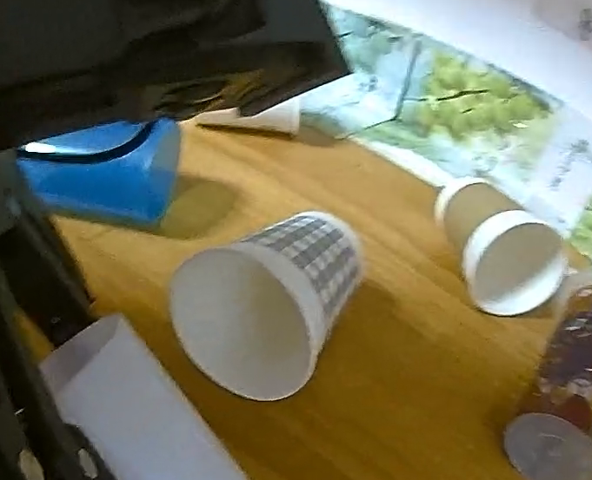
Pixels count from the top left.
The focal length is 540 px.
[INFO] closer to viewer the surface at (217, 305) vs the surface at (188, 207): the surface at (217, 305)
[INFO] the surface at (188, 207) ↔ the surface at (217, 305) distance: 5.1 in
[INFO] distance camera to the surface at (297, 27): 3.7 in
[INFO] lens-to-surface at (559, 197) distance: 18.8 in
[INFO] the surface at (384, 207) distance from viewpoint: 15.7 in
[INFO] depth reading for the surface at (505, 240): 12.0 in
